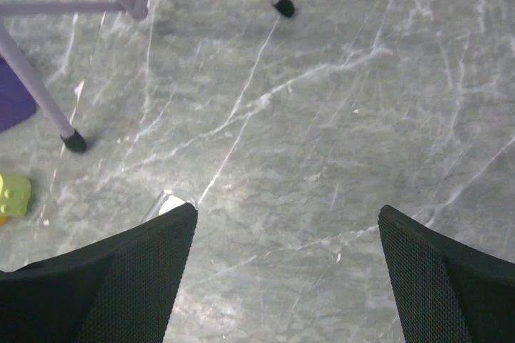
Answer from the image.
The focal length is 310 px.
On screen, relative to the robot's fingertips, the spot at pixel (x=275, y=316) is lower.
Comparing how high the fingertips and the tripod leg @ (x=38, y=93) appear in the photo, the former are lower.
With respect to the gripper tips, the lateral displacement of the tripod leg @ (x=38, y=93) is 249 mm to the left.
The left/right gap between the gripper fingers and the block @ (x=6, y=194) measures 307 mm to the left.
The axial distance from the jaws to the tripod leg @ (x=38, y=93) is 170 mm.
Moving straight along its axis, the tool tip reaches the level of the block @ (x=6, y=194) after 110 mm.
